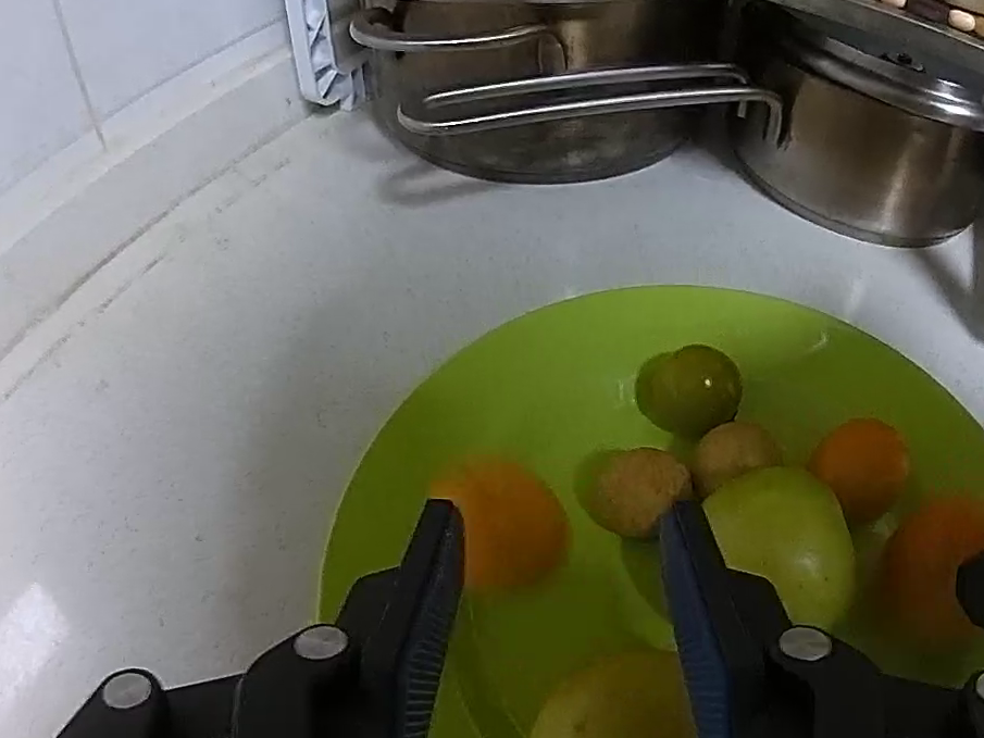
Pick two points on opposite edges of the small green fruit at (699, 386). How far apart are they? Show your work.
Physical span: about 3.4 cm
Edges: (642, 415), (738, 367)
Span in the image = sqrt((738 - 642)^2 + (415 - 367)^2) = 107 px
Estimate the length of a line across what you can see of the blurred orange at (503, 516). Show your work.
Physical span: about 3.8 cm
Edges: (479, 455), (530, 585)
Span in the image = sqrt((530 - 479)^2 + (585 - 455)^2) = 140 px
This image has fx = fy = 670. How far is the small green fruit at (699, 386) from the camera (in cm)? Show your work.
Distance = focal length * physical span / span in the image = 670 * 3.4 / 107 = 21.3 cm
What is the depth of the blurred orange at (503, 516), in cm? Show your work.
Distance = focal length * physical span / span in the image = 670 * 3.8 / 140 = 18.2 cm
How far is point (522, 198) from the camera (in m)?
0.31
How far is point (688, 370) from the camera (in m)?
0.20
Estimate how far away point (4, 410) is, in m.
0.22
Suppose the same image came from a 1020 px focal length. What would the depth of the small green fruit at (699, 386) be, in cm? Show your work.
Distance = focal length * physical span / span in the image = 1020 * 3.4 / 107 = 32.4 cm
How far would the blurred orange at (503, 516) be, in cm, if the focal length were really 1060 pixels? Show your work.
Distance = focal length * physical span / span in the image = 1060 * 3.8 / 140 = 28.8 cm
